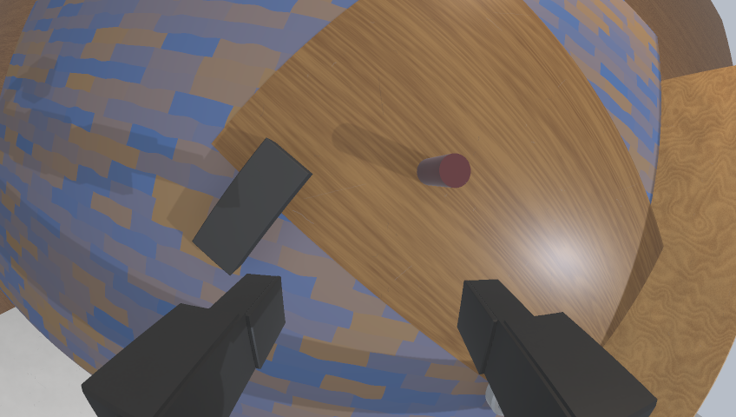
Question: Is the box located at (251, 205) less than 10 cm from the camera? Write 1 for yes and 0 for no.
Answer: 0

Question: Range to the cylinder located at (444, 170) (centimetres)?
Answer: 18.5 cm

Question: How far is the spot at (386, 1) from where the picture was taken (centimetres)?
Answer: 22.1 cm

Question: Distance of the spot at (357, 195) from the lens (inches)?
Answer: 9.4 in

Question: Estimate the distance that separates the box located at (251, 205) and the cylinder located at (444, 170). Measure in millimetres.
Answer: 140 mm

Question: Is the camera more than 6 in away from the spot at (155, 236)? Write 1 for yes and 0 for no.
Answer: 1

